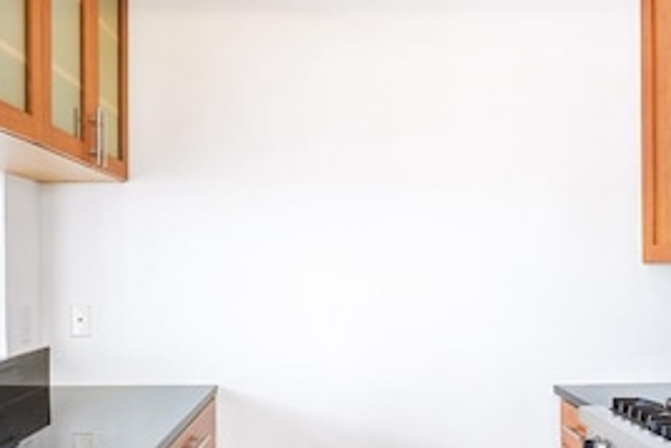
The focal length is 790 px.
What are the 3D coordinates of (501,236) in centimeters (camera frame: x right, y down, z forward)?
(59, 5, 281)

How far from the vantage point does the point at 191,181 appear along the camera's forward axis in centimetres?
282

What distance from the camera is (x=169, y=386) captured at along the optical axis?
2.72m

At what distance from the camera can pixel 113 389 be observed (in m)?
2.65

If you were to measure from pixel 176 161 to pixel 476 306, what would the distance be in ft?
3.86

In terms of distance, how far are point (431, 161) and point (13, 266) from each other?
1.44m

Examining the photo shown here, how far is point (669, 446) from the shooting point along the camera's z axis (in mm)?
1808

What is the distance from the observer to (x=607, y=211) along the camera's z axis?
9.23 ft

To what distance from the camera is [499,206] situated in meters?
2.81

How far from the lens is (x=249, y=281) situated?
9.19 feet

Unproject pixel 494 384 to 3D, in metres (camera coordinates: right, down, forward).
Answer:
(0.56, 0.57, 2.78)

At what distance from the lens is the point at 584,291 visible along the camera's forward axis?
2.80 meters

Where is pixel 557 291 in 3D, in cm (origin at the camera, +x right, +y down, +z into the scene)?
(79, 24, 280)

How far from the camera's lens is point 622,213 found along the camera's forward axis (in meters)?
2.81

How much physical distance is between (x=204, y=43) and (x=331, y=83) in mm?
469

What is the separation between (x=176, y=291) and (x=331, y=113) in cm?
83

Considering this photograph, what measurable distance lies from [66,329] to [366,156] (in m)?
1.22

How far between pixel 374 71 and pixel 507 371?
116cm
